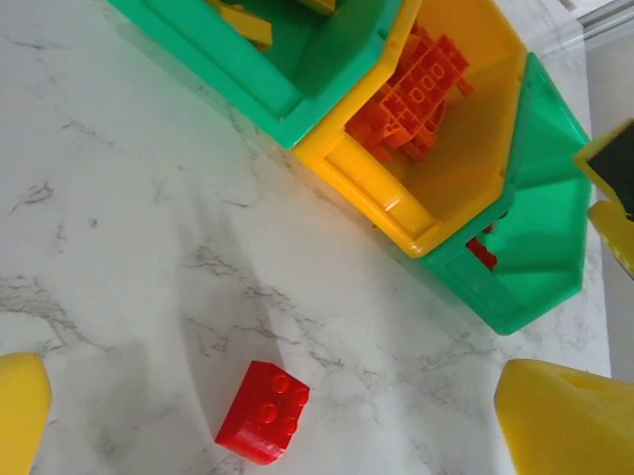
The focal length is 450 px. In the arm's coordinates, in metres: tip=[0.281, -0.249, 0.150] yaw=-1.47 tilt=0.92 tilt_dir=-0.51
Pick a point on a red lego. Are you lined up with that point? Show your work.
Red lego: at (262, 418)
Spot straight below the gripper: (92, 348)
Offset right in the picture ≈ 0.080 m
Offset up in the picture ≈ -0.035 m
Picture right, in the arm's axes = (cos(yaw), sin(yaw)) = (cos(-1.47), sin(-1.47)) = (0.101, -0.995)
Picture up, in the arm's axes = (-sin(yaw), cos(yaw)) = (0.995, 0.101)
Move = offset right * picture right + offset up * picture up = 0.080 * (0.101, -0.995) + (-0.035) * (0.995, 0.101) = (-0.027, -0.083) m
Target = tip + move = (0.281, -0.249) + (-0.027, -0.083) = (0.254, -0.332) m
Length of the move = sqrt((-0.027)^2 + (-0.083)^2) = 0.087 m
Lined up (within 0.02 m)? 0.087 >= 0.02, so no
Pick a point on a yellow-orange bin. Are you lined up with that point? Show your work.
Yellow-orange bin: at (447, 194)
Spot straight below the gripper: (92, 348)
Offset right in the picture ≈ 0.208 m
Offset up in the picture ≈ 0.101 m
Picture right, in the arm's axes = (cos(yaw), sin(yaw)) = (cos(-1.47), sin(-1.47)) = (0.101, -0.995)
Picture up, in the arm's axes = (-sin(yaw), cos(yaw)) = (0.995, 0.101)
Move = offset right * picture right + offset up * picture up = 0.208 * (0.101, -0.995) + 0.101 * (0.995, 0.101) = (0.122, -0.197) m
Target = tip + move = (0.281, -0.249) + (0.122, -0.197) = (0.403, -0.446) m
Length of the move = sqrt(0.122^2 + (-0.197)^2) = 0.232 m
Lined up (within 0.02 m)? 0.232 >= 0.02, so no
